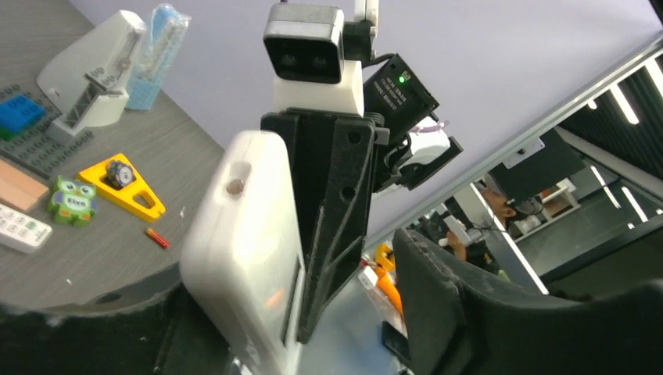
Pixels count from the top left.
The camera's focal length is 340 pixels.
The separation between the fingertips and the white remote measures 439 mm.
